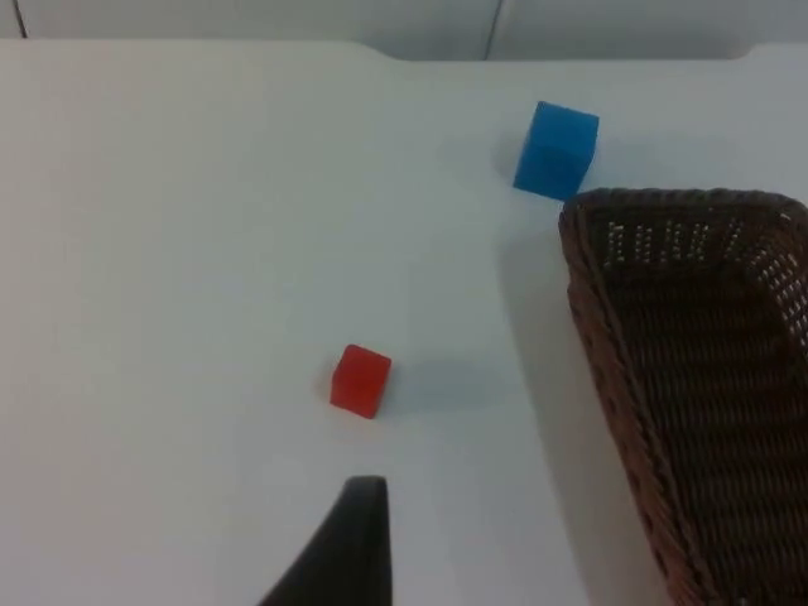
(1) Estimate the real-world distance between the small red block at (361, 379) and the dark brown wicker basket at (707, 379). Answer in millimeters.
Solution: 231mm.
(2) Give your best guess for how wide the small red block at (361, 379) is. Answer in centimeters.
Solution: 3.2cm.
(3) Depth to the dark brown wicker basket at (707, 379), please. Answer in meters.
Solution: 0.509m.
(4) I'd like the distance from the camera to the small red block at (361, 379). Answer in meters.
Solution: 0.448m.
